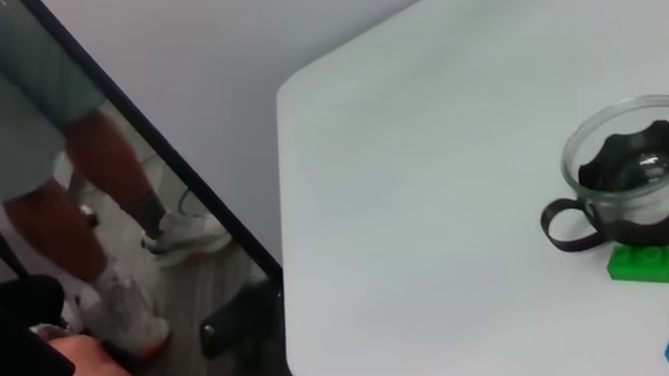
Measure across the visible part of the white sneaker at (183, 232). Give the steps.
Physical size ≈ 11.1 cm
Edge pixels: (178, 215), (191, 256)
Size in the image = √((191 − 178)² + (256 − 215)²) = 43 px
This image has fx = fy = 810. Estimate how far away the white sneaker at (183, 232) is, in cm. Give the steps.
Depth = focal length × physical size / size in the image = 810 × 11.1 / 43 = 209.1 cm
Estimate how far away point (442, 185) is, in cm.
55.2
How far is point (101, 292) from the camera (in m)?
1.764
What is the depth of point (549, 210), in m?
0.430
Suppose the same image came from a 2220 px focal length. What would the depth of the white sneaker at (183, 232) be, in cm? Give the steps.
Depth = focal length × physical size / size in the image = 2220 × 11.1 / 43 = 573.1 cm
